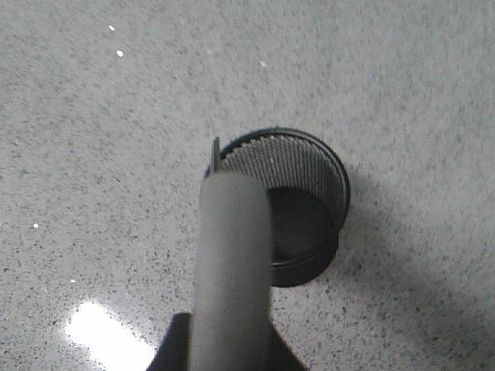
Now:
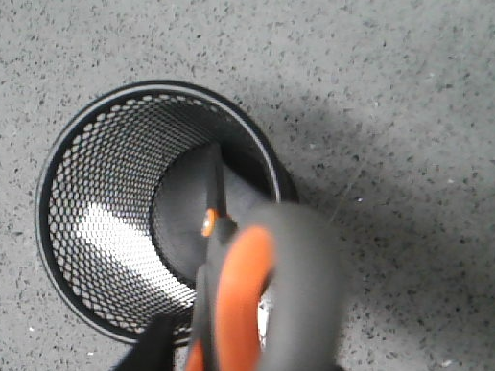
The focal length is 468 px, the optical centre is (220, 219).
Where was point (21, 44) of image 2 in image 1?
[156, 117]
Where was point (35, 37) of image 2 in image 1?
[166, 114]
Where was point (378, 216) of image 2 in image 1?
[390, 239]
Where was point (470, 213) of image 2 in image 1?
[450, 241]
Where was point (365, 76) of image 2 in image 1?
[382, 154]
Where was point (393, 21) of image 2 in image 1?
[400, 125]
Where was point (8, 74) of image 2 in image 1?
[144, 134]
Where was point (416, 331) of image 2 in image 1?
[415, 317]
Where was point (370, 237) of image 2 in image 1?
[384, 253]
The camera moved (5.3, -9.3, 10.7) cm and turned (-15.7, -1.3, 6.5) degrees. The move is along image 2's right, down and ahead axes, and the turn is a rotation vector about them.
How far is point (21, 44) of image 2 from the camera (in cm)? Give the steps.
In image 1: (156, 117)
Lens distortion: small
Corrected for the turn = (156, 117) rotated by (15.7, 1.3, -6.5) degrees = (141, -20)
Shift in x = 141 - 21 = 120 px
Pixels from centre = 141 - 220 = -79 px
Depth = (focal length * move right - pixels from centre * move ahead) / shift = (468 * 5.3 - (-79) * 10.7) / 120 = (2480.4 - (-845.3)) / 120 = 3325.7 / 120 = 27.7 cm
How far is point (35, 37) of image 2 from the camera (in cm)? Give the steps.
In image 1: (166, 114)
Lens distortion: small
Corrected for the turn = (166, 114) rotated by (15.7, 1.3, -6.5) degrees = (151, -25)
Shift in x = 151 - 35 = 116 px
Pixels from centre = 151 - 220 = -69 px
Depth = (focal length * move right - pixels from centre * move ahead) / shift = (468 * 5.3 - (-69) * 10.7) / 116 = (2480.4 - (-738.3)) / 116 = 3218.7 / 116 = 27.7 cm
